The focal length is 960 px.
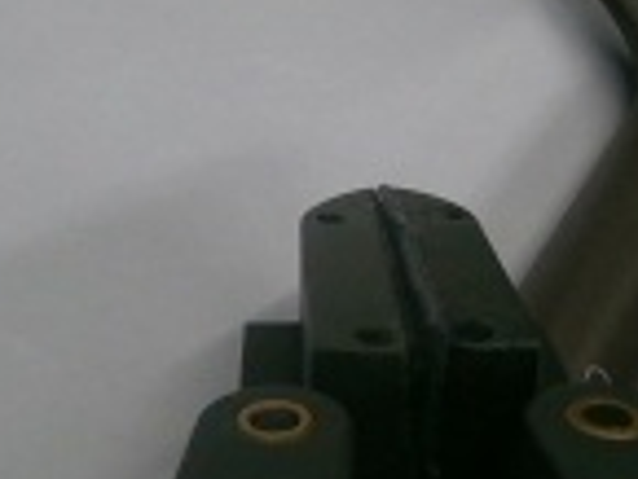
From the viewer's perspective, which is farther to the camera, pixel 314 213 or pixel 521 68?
pixel 521 68

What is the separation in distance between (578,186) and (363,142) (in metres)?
0.033

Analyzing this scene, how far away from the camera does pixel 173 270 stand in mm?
114

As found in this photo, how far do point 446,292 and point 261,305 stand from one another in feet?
0.117

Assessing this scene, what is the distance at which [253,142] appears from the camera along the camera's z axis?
0.124 meters

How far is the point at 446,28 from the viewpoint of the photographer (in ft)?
0.463

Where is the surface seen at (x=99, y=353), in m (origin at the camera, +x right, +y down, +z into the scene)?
(-0.025, 0.013, 0.108)

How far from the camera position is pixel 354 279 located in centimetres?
9.0

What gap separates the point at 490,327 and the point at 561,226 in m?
0.054

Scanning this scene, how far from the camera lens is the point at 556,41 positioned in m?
0.147

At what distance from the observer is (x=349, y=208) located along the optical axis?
0.390ft

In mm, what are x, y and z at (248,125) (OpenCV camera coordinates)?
(-9, -15, 124)

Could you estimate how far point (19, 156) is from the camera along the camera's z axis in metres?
0.112

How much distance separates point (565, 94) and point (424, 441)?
8.0 centimetres

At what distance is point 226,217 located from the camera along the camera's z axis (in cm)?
11.9

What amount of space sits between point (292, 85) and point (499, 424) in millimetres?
64

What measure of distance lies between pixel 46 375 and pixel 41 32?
1.72 inches

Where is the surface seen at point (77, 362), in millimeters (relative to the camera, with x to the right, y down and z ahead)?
(-27, 14, 107)

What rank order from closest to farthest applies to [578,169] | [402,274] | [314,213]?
[402,274] → [314,213] → [578,169]

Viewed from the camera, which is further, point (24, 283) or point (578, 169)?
point (578, 169)

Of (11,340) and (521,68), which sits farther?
(521,68)

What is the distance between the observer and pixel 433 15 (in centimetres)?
14.1

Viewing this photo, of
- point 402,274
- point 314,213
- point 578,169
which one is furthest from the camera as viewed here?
point 578,169
